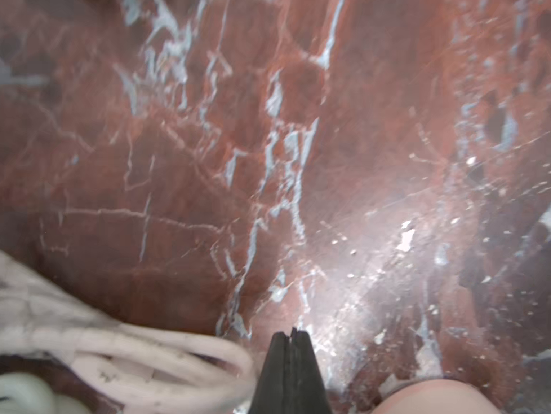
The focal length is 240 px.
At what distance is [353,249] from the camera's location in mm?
119

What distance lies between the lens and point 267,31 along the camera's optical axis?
0.107m

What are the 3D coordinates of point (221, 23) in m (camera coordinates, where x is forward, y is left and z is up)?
(0.106, 0.023, 0.074)

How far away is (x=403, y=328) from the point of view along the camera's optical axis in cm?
12.5

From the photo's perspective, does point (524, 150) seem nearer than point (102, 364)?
No

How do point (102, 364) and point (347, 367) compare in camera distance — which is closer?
point (102, 364)

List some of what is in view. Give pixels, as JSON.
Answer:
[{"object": "white coiled cable", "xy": [157, 351]}]

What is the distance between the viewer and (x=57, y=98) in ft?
0.341

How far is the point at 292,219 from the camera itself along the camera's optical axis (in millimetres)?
116

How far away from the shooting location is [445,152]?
0.119m

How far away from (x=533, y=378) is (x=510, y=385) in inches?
0.64

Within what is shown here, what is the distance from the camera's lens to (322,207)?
11.6cm

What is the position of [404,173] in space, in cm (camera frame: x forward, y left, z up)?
(11.8, -6.5, 1.6)

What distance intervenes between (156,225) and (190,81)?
0.200ft

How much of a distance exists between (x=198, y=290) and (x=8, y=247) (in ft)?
0.255

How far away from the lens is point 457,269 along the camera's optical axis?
12.5cm

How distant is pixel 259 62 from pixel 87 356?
123 mm
